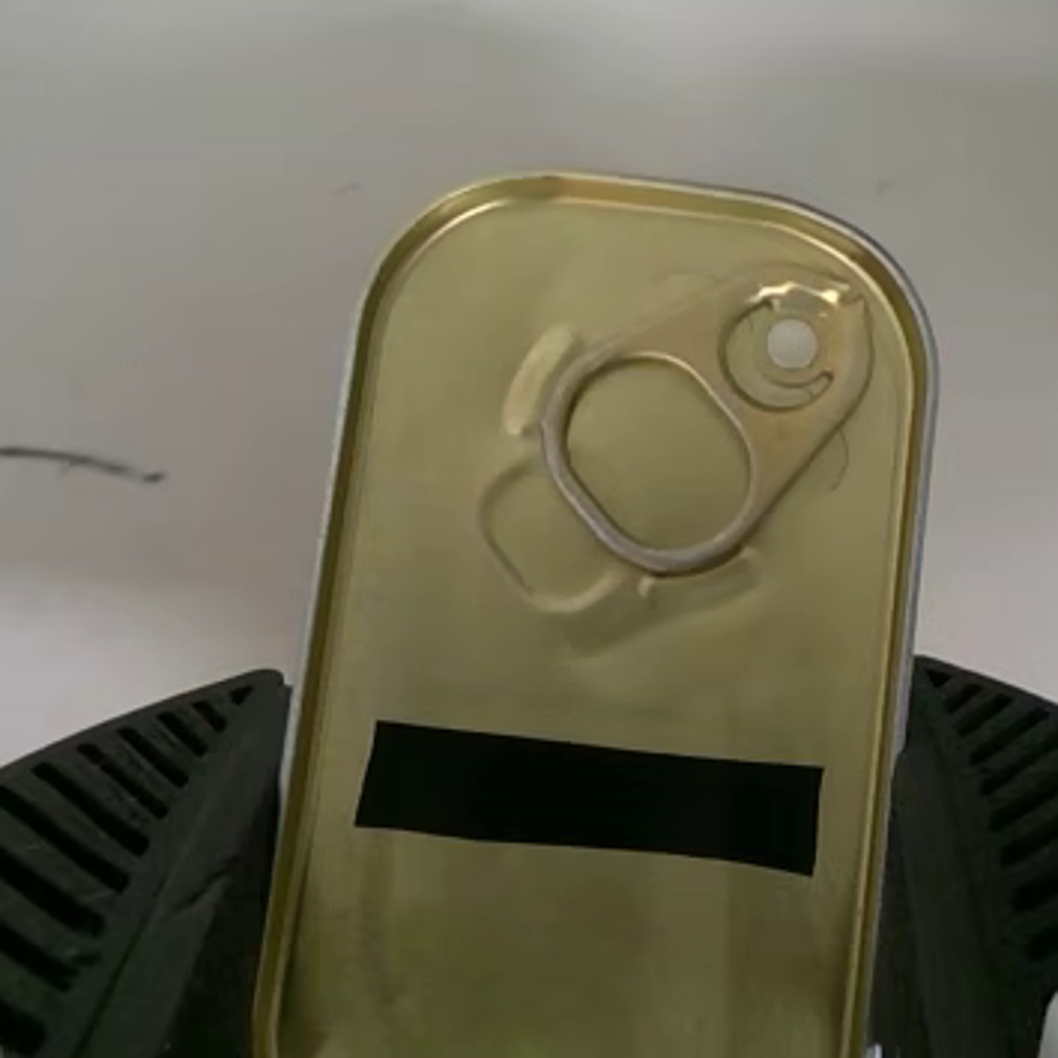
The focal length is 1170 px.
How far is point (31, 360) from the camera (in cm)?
15.7
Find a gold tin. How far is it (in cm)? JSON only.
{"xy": [611, 1044], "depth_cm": 10.9}
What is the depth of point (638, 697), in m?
0.113
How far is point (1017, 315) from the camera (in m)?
0.188
